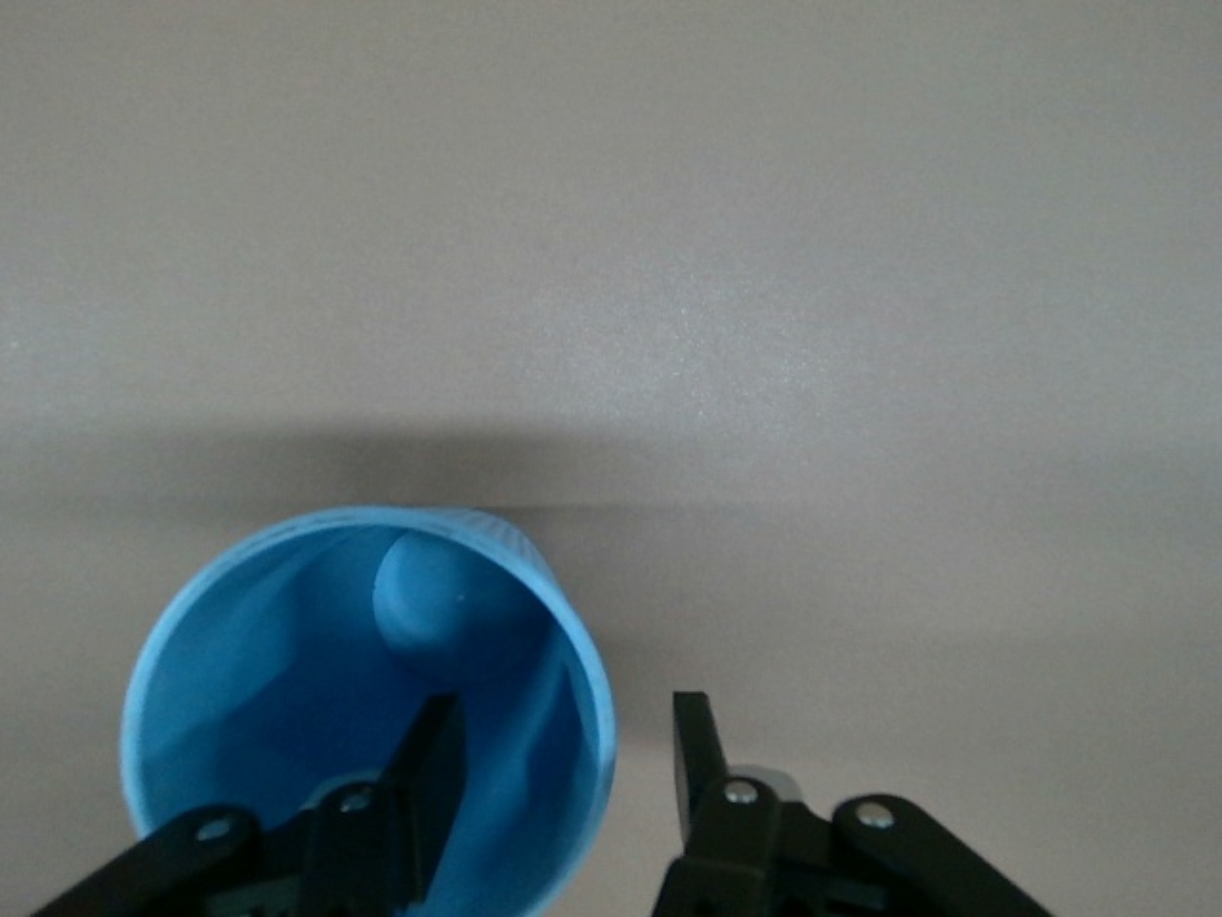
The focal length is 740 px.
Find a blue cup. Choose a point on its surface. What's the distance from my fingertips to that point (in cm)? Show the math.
Where the fingertips would meet: at (567, 730), depth ≈ 16.4 cm
Blue cup: at (281, 679), depth ≈ 17.2 cm
Ahead = object depth − fingertip depth = 17.2 − 16.4 = 0.8 cm
Right of the fingertips ≈ -6.8 cm
Down from the fingertips ≈ -0.9 cm
Straight-line distance = √(ahead² + right² + down²) = √(0.8² + (-6.8)² + (-0.9)²) = 6.9 cm
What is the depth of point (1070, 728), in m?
0.242
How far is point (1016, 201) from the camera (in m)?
0.226
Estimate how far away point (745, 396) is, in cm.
22.7
